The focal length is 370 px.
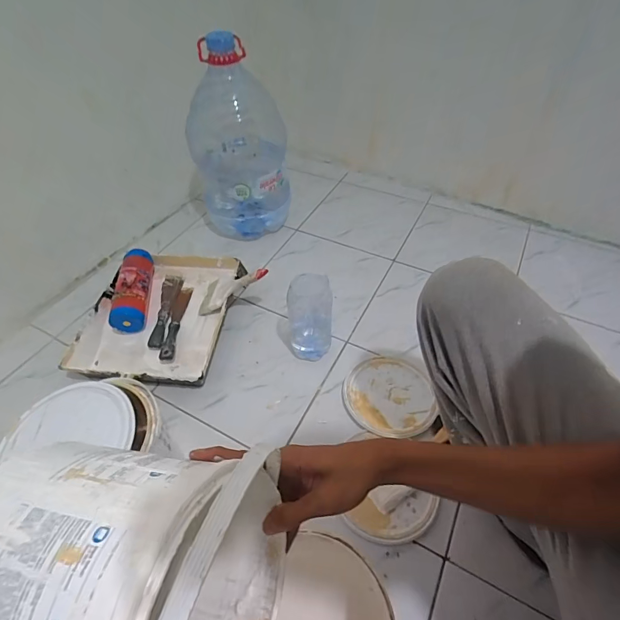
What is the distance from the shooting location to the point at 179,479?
10.02 inches

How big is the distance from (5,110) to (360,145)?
88.0 centimetres

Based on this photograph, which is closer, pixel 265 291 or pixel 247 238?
pixel 265 291

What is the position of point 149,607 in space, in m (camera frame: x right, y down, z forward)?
(-0.081, 0.150, 0.189)

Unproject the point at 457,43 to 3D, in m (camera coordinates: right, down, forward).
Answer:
(0.273, -0.494, 0.692)

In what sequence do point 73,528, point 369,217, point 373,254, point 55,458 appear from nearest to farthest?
point 73,528 < point 55,458 < point 373,254 < point 369,217

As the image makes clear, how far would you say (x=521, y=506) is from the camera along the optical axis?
1.068 feet

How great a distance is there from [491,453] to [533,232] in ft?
2.84

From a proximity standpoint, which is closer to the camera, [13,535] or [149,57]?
[13,535]

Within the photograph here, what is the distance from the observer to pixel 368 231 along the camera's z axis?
1053 mm

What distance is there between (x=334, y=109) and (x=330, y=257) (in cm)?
35.2

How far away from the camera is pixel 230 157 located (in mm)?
1038

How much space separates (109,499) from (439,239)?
0.98 m

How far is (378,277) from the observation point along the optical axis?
937 millimetres

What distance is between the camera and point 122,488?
249 mm

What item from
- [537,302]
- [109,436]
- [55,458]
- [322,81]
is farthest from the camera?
[322,81]

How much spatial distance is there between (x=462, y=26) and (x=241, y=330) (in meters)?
0.71

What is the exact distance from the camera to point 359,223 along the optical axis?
107.6 cm

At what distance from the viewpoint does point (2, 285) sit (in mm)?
773

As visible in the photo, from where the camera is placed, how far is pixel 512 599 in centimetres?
51.8

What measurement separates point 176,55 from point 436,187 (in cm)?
76.4

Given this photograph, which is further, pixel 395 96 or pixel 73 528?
pixel 395 96

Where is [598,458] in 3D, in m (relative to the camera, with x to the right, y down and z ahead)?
(0.238, 0.123, 0.308)
